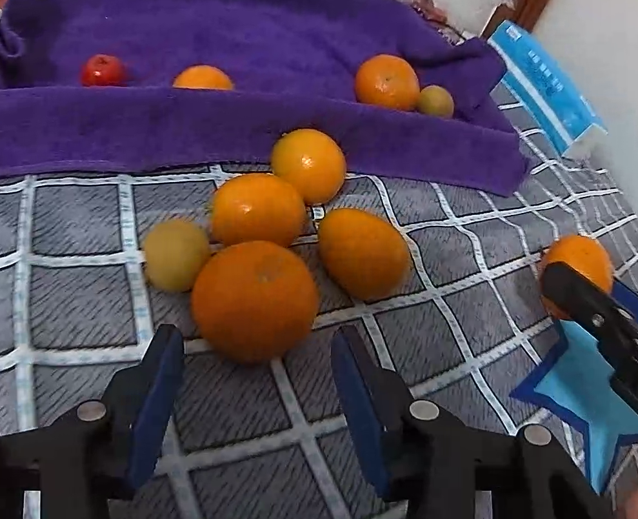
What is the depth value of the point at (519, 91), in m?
0.363m
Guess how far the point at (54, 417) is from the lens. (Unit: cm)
9.2cm
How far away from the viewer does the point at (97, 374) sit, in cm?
10.6cm
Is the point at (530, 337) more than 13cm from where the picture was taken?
yes
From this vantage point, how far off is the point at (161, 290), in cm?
13.3cm
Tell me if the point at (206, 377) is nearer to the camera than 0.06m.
no
